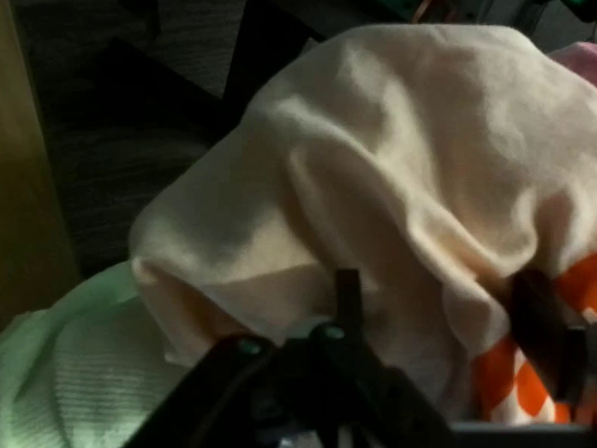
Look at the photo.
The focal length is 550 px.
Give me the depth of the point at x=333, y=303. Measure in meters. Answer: 0.158
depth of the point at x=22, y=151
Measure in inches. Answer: 20.3
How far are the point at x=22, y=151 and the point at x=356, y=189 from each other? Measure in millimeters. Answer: 456
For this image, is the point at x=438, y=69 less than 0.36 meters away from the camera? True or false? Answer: true
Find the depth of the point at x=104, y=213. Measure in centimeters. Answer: 120.4
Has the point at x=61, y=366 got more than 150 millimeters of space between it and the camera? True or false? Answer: true
